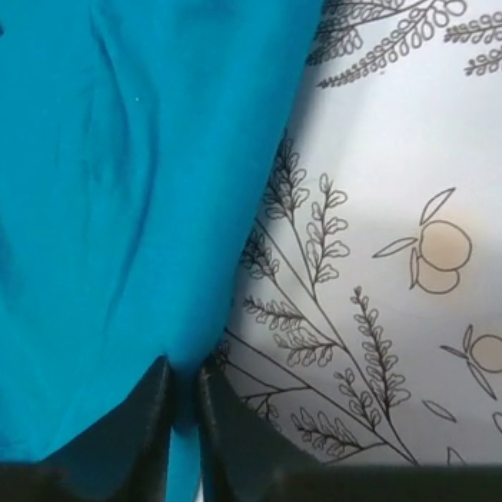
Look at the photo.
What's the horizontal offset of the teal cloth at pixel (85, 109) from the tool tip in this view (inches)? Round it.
Looks like 1 inch to the left.

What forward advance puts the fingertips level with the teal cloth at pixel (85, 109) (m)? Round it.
About 0.07 metres.

